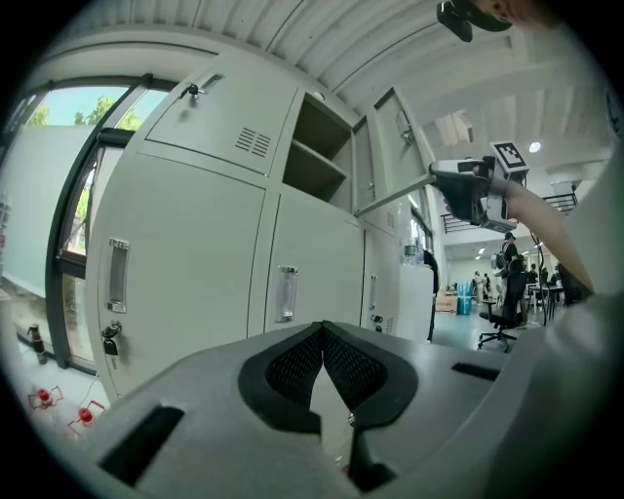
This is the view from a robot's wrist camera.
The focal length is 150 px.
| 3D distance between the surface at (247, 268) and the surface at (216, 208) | 4.6 in |
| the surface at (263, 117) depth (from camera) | 10.8 in |
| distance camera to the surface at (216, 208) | 8.5 in |
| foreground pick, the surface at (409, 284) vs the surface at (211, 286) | the surface at (211, 286) |
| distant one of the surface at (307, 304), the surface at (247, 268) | the surface at (307, 304) |
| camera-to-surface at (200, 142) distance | 7.7 in |
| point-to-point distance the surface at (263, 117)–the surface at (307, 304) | 17.9 in |
